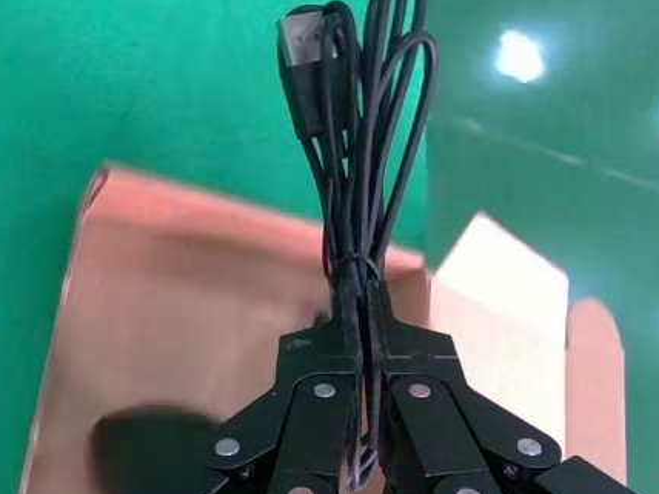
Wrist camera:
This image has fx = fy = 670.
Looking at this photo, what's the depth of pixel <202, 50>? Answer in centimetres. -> Around 38.6 cm.
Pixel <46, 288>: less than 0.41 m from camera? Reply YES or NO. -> YES
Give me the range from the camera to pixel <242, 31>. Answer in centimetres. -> Approximately 40.2 cm.
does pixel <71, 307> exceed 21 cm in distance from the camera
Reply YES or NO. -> YES
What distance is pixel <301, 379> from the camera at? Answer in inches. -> Depth: 4.8 in.
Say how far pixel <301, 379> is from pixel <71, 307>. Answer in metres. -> About 0.221 m, straight-line.
